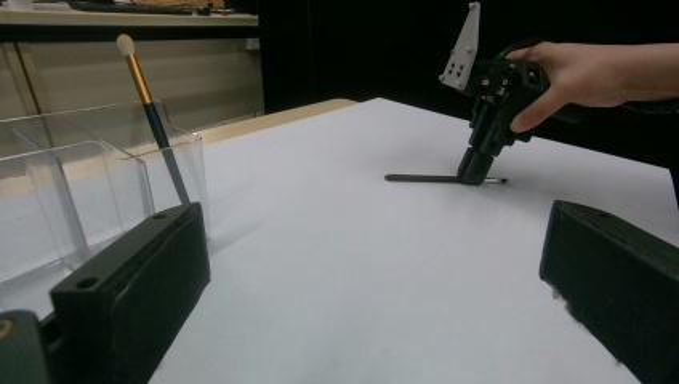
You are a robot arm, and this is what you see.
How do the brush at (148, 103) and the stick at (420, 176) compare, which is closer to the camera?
the brush

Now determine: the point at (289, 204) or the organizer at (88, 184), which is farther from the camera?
the point at (289, 204)

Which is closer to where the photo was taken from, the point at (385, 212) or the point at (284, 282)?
the point at (284, 282)

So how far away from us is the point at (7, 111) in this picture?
~1102 mm

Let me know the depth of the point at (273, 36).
~1407 mm

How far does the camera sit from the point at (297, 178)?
~391 mm

